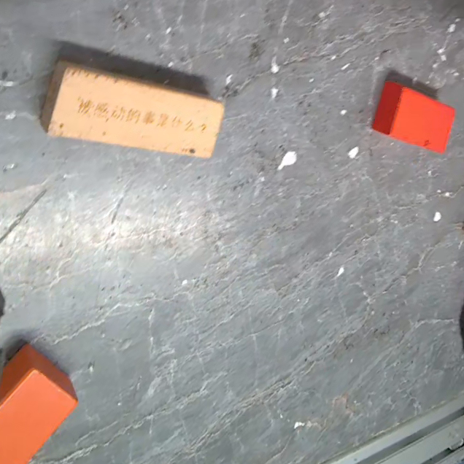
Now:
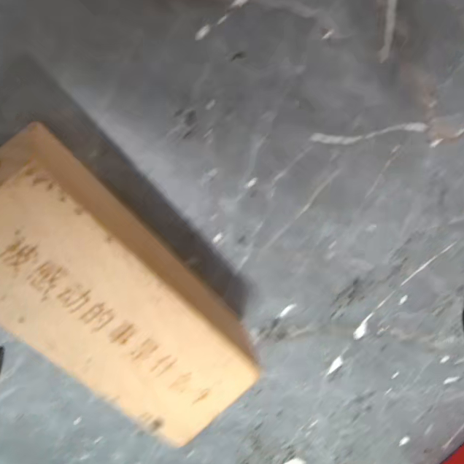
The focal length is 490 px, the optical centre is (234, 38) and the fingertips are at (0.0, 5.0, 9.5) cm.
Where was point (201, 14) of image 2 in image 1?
out of view
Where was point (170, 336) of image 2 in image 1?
[170, 108]
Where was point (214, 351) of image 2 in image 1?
[193, 104]
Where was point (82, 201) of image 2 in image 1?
[96, 73]
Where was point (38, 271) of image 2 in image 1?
[97, 109]
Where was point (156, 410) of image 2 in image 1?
[187, 145]
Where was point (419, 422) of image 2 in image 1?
[344, 97]
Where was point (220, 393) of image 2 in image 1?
[211, 123]
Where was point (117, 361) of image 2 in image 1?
[155, 131]
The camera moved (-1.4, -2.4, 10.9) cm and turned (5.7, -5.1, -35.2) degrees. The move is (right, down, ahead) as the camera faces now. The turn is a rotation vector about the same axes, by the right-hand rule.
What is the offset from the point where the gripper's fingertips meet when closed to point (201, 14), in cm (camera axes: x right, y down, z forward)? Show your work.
Match in image 1: out of view, so can't triangulate
Depth by eye ≈ 9.6 cm
Right of the camera = (x - centre x) · depth / focal length = (201 - 234) · 9.6 / 490 = -0.6 cm
Down from the camera = (y - centre y) · depth / focal length = (14 - 38) · 9.6 / 490 = -0.5 cm
From the fingertips = (right, down, depth) - fingertips = (-0.6, -0.5, 9.6) - (0.0, 5.0, 9.5) = (-0.6, -5.5, 0.1) cm
Is that point where the fingertips would close? no
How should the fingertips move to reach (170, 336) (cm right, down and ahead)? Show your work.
Match in image 1: (170, 108)
Lens distortion: small
Without the rotation = (170, 108) rotated by (-5.7, 5.1, 35.2) degrees = (167, 117)
Parallax in y = 117 - 336 = -219 px
Pixels from centre = 117 - 38 = 79 px
Depth = (focal length · move down - pixels from centre · move ahead) / parallax = (490 · (-2.4) - 79 · 10.9) / (-219) = (-1176 - 861.1) / (-219) = -2037.1 / (-219) = 9.3 cm
Right of the camera ≈ -1.2 cm
Down from the camera ≈ 5.3 cm
From the fingertips = (right, down, depth) - fingertips = (-1.2, 5.3, 9.3) - (0.0, 5.0, 9.5) = (-1.2, 0.3, -0.2) cm
Is that point where the fingertips would close? yes
